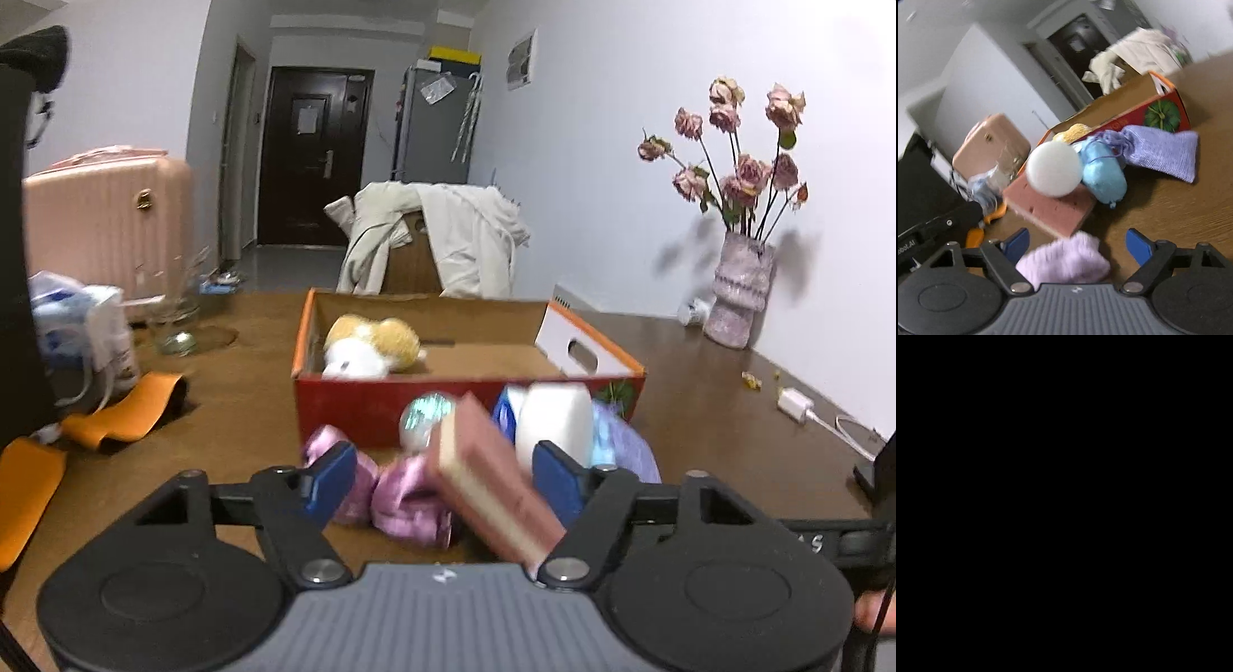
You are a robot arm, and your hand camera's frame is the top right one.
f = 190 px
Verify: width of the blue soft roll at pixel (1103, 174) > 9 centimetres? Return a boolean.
false

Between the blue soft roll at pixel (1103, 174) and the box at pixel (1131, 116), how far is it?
11.6 centimetres

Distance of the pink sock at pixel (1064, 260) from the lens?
18.1 centimetres

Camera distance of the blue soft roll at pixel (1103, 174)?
19.5 centimetres

